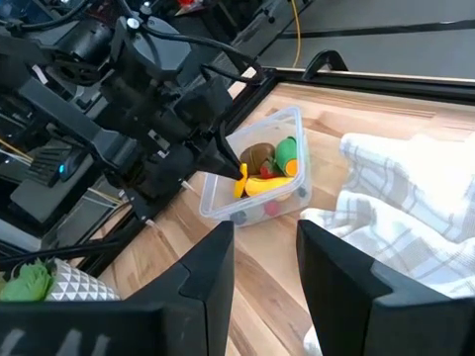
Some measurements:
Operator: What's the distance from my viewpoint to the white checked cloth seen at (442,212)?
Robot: 11.5 inches
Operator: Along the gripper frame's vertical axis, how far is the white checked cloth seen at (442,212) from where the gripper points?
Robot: down 3.0 inches
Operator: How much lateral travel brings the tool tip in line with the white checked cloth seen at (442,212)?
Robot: right 6.9 inches
